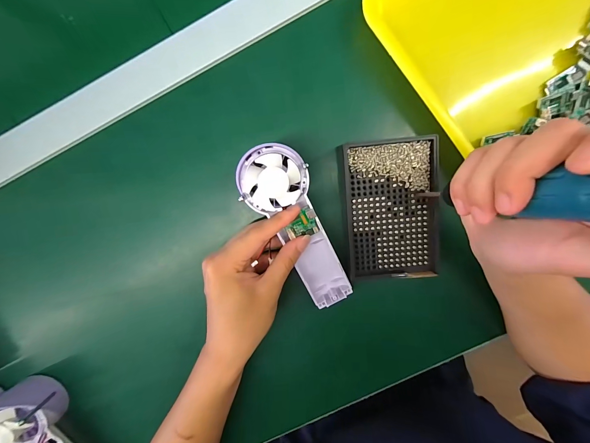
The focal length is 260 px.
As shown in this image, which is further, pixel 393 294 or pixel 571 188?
pixel 393 294

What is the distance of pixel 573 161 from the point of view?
0.401 ft

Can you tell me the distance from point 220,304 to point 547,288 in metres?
0.282

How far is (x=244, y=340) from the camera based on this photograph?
0.728 feet

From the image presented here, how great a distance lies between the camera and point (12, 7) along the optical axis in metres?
0.540

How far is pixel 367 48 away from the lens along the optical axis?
0.252 meters

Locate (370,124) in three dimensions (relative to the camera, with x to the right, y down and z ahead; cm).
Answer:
(7.7, -9.9, 27.0)

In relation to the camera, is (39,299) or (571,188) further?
(39,299)

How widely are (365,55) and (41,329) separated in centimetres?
54.9

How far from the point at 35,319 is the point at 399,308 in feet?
1.678

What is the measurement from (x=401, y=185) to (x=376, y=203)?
0.030 m

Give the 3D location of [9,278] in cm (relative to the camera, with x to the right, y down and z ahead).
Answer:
(-38.6, 7.6, 35.7)

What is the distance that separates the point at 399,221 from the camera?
0.269 meters

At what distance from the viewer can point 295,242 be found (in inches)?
9.69

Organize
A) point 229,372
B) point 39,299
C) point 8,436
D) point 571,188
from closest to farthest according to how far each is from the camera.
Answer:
point 571,188 → point 229,372 → point 8,436 → point 39,299

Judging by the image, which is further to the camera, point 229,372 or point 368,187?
point 368,187

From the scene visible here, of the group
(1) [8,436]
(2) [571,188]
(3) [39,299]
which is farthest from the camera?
(3) [39,299]

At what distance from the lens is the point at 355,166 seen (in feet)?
0.851

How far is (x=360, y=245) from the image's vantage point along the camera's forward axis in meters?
0.273

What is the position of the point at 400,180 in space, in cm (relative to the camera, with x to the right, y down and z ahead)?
(10.5, -4.0, 26.2)

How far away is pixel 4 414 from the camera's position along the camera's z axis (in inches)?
10.07

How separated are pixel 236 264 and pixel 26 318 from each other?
1.234 ft

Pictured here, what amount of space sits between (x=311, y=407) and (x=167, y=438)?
0.153 meters
